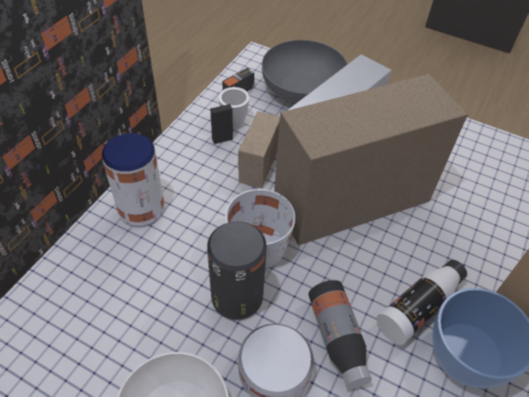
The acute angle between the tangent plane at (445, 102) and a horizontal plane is 0°.
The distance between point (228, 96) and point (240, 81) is 2 in.
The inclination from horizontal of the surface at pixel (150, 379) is 57°.
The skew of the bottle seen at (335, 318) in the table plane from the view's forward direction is 17°.
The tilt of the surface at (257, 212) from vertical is 9°.
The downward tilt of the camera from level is 51°.
